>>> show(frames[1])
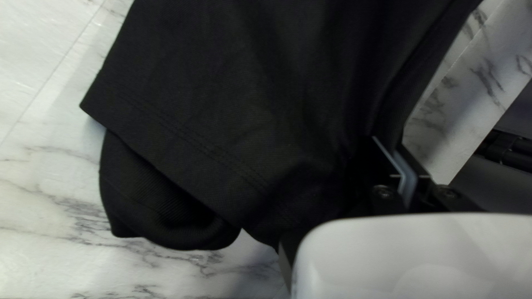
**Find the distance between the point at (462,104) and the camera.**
380mm

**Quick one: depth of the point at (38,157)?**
200mm

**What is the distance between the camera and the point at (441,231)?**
76mm

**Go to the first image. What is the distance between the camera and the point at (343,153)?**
163mm

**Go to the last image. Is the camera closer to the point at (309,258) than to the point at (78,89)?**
yep

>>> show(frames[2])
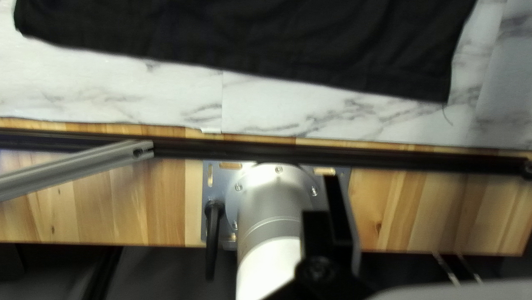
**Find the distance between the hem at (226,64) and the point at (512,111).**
354mm

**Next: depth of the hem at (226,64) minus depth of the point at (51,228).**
-77mm

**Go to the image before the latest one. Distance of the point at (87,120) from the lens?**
205mm

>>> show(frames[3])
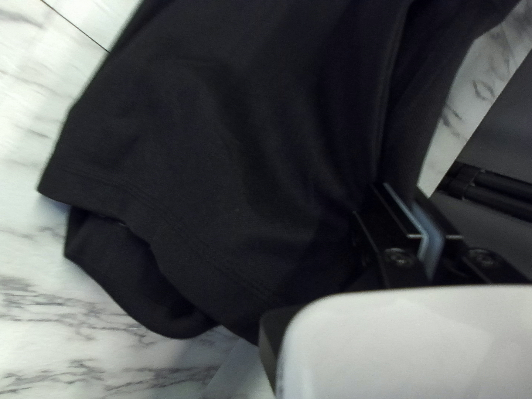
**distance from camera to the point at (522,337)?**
74mm

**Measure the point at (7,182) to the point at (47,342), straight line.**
140mm

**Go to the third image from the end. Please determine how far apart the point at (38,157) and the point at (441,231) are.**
235mm

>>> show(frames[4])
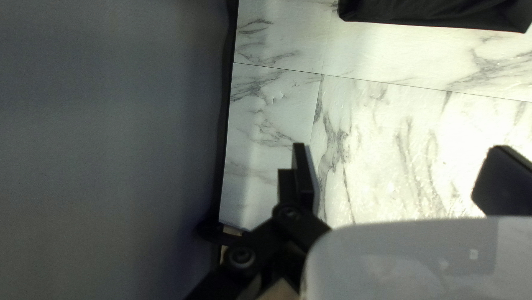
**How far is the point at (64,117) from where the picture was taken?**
306mm

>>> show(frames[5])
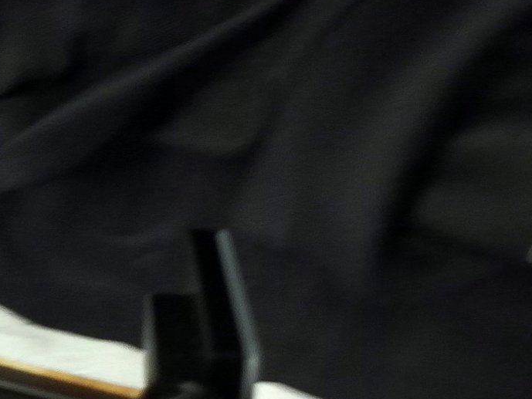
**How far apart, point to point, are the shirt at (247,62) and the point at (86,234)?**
87mm

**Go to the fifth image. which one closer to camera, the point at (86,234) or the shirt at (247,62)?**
the shirt at (247,62)

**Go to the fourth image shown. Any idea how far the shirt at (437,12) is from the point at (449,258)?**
425mm

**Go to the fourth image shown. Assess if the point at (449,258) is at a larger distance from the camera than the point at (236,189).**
nope

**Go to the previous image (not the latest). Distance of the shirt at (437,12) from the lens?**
389mm

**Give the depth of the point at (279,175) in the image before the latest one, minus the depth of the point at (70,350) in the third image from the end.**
-186mm

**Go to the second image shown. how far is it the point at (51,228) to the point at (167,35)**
296mm

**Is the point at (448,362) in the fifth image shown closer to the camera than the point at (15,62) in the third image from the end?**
nope

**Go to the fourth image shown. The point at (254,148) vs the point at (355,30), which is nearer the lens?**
the point at (355,30)

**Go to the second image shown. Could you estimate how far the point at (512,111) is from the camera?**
540mm

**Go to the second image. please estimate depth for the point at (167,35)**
479mm

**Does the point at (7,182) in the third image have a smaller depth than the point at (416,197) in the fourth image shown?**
yep

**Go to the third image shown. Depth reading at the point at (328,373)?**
68mm

